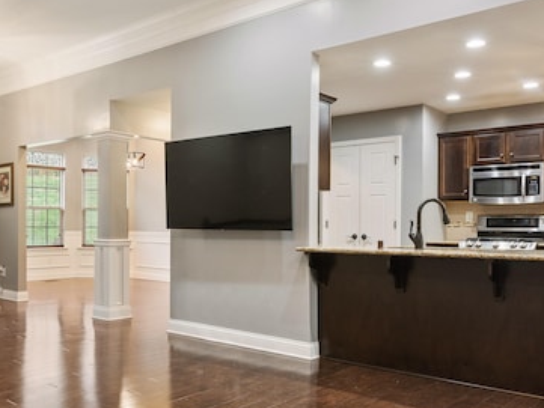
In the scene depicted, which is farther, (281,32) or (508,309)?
(281,32)

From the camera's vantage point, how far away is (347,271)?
445cm

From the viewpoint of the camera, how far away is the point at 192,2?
16.8 ft

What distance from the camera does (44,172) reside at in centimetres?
1036

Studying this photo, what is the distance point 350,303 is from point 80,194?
795 centimetres

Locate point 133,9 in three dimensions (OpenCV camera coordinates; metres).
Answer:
(-1.37, -1.91, 5.28)

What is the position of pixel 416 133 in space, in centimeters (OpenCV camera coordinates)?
(177, -87, 680)

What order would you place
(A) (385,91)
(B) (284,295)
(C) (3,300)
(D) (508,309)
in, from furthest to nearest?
1. (C) (3,300)
2. (A) (385,91)
3. (B) (284,295)
4. (D) (508,309)

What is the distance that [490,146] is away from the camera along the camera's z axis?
682 cm

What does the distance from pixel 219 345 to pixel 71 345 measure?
1.35 meters

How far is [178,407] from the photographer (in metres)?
3.25

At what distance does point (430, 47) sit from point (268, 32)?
4.46 feet

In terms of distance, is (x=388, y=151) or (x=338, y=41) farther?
(x=388, y=151)

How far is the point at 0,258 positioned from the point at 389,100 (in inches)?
233

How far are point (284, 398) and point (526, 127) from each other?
4.76 metres

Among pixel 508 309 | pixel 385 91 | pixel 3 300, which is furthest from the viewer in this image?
pixel 3 300

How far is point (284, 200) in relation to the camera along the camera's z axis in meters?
4.56

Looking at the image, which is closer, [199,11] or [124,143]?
[199,11]

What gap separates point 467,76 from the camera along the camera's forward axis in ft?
17.9

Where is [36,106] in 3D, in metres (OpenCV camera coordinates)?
(-3.16, -1.31, 7.09)

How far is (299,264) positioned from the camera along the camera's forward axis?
180 inches

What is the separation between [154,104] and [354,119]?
2.68 metres

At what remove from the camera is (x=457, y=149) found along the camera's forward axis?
23.0ft
